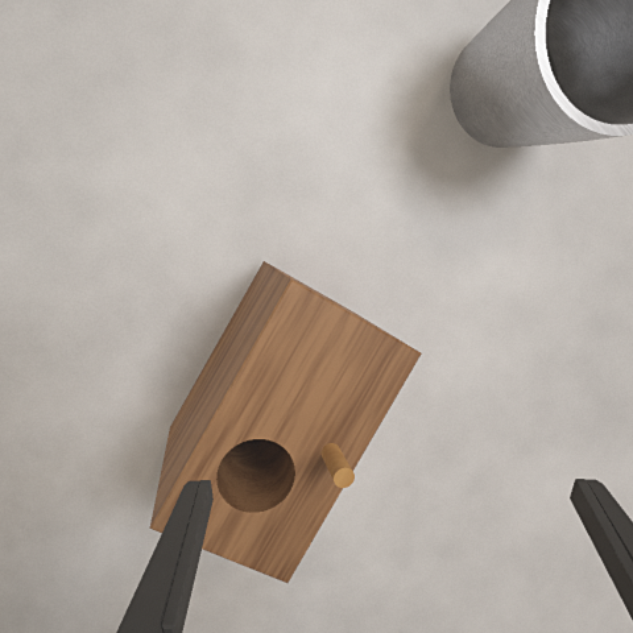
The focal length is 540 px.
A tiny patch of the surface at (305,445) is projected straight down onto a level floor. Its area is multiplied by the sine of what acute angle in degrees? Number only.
90

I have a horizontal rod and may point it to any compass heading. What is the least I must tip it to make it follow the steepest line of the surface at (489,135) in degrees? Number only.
84

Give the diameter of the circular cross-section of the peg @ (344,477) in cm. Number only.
0.6

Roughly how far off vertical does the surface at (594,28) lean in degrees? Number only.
5

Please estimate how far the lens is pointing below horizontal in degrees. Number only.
76

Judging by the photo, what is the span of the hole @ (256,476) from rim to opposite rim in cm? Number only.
2.2

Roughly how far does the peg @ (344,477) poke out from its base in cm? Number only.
1.6

